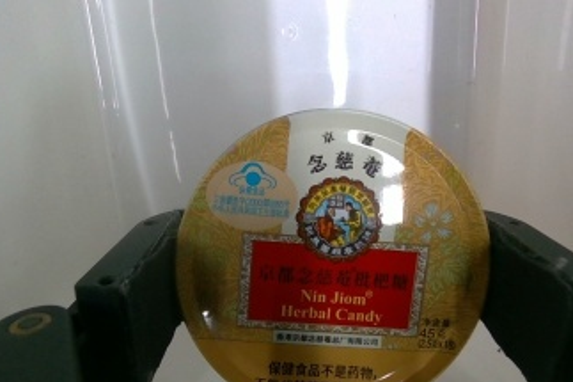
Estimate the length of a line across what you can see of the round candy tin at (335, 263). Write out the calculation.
True size ≈ 5.9 cm
Opposite edges: (178, 263), (486, 263)
Apparent size = 486 − 178 = 308 px
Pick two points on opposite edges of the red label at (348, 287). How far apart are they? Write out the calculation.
True size ≈ 3.3 cm
Opposite edges: (249, 280), (418, 292)
Apparent size = √((418 − 249)² + (292 − 280)²) = 169 px
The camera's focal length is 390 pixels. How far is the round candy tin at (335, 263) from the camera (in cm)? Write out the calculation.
Depth = focal length × true size ÷ apparent size = 390 × 5.9 ÷ 308 = 7.5 cm
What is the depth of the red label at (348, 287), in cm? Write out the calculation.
Depth = focal length × true size ÷ apparent size = 390 × 3.3 ÷ 169 = 7.6 cm
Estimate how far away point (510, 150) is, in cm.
16.9
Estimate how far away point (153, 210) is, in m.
0.162
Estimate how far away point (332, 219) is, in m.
0.071
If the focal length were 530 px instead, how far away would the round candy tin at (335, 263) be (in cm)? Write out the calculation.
Depth = focal length × true size ÷ apparent size = 530 × 5.9 ÷ 308 = 10.2 cm
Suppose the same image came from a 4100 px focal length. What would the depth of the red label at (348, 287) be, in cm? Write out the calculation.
Depth = focal length × true size ÷ apparent size = 4100 × 3.3 ÷ 169 = 80.1 cm
